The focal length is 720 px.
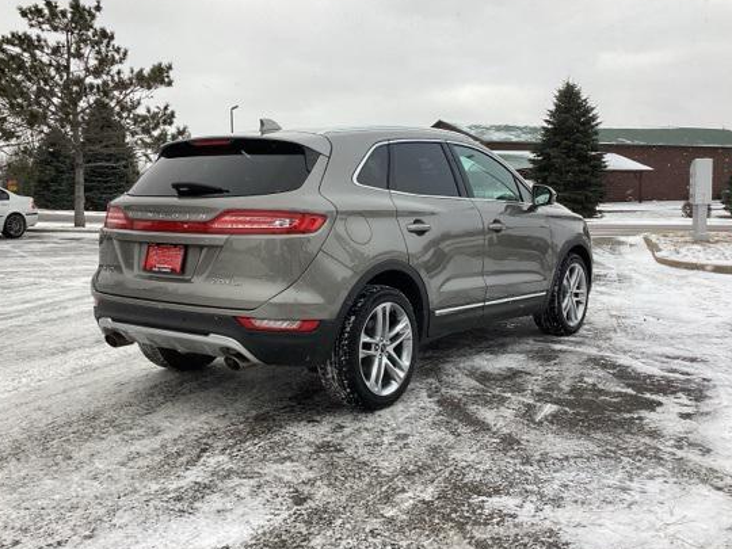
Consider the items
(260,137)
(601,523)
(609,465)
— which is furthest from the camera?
(260,137)

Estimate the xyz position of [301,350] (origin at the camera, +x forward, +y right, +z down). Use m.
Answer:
(3.93, -0.35, 0.41)

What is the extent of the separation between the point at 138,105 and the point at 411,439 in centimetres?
2658

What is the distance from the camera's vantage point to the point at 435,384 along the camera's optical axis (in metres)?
5.02

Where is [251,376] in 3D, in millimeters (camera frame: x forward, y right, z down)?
(5266, -834, 739)

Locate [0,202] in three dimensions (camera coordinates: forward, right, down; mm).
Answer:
(19908, -10147, -1995)

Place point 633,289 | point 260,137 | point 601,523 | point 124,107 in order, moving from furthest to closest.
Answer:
1. point 124,107
2. point 633,289
3. point 260,137
4. point 601,523

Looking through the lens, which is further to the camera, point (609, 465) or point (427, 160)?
point (427, 160)

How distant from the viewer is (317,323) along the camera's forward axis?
12.9 ft

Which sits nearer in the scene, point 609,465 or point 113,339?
point 609,465

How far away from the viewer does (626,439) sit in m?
3.94

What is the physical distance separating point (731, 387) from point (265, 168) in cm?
346

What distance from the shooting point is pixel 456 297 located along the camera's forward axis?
198 inches

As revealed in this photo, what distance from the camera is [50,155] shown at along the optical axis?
4879 centimetres

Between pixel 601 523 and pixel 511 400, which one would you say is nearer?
pixel 601 523

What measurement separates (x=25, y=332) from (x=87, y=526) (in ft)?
15.4

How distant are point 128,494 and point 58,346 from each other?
362 centimetres

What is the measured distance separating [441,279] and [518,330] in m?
2.44

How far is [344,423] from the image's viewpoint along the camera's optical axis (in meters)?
4.19

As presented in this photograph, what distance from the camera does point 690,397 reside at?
15.5 feet

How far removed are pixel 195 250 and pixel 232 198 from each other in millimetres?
353

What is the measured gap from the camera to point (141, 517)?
2.99 meters

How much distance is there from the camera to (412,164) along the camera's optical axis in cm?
490
